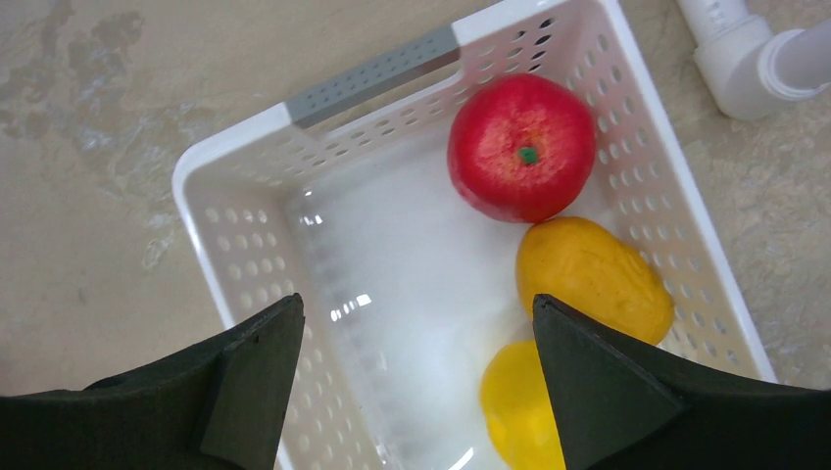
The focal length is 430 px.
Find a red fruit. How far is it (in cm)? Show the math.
Pixel: (520, 149)
Endpoints: (488, 214), (554, 83)
Span in the image = sqrt((554 - 488)^2 + (214 - 83)^2) = 147 px
Physical span: about 6.7 cm
Depth = focal length * physical span / span in the image = 430 * 6.7 / 147 = 19.6 cm
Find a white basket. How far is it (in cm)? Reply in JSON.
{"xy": [327, 215], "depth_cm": 27.0}
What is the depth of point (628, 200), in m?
0.22
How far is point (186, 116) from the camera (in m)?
0.28
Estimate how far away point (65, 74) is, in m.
0.29
